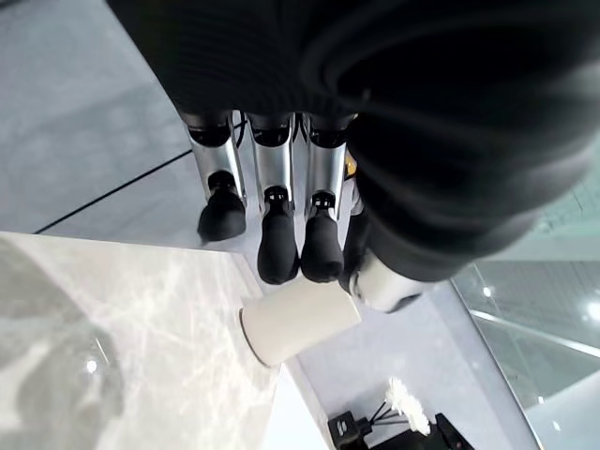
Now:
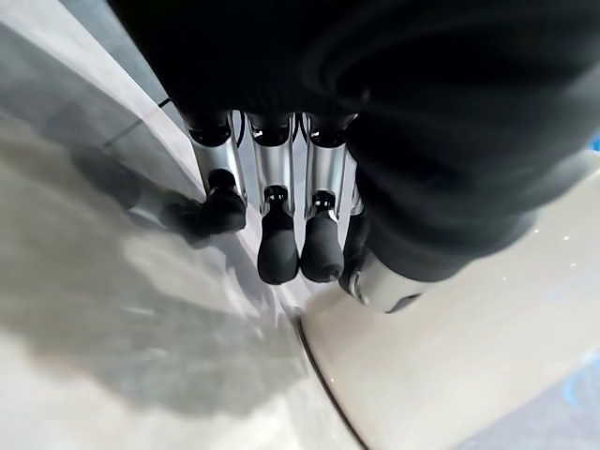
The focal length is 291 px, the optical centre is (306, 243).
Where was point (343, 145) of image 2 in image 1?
on the gripper
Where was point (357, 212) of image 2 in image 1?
on the gripper
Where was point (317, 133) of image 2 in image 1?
on the gripper
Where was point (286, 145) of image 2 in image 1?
on the gripper
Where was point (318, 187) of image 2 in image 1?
on the gripper
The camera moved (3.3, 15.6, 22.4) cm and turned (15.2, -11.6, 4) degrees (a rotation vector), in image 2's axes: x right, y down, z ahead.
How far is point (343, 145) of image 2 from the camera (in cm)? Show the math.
In image 1: it moves with the camera, so can't triangulate
Estimated depth ≈ 11.4 cm
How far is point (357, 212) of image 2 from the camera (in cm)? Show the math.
In image 1: it moves with the camera, so can't triangulate
Estimated depth ≈ 12.0 cm
